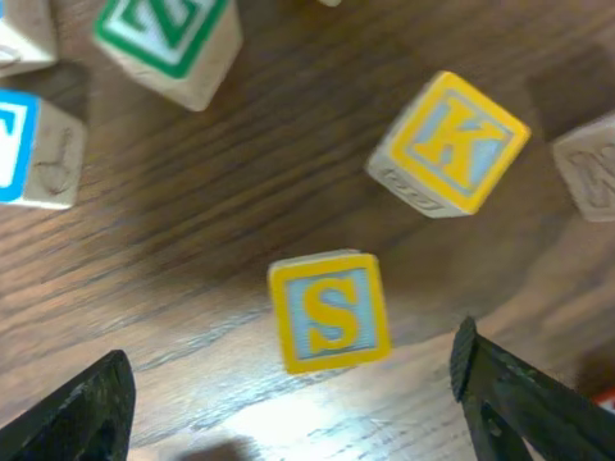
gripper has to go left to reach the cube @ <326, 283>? no
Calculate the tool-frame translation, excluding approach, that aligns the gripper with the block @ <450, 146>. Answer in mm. right by 46 mm; up by 44 mm
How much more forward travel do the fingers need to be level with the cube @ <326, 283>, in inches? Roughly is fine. 1 in
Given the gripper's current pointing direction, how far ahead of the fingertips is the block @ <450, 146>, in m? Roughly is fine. 0.04 m
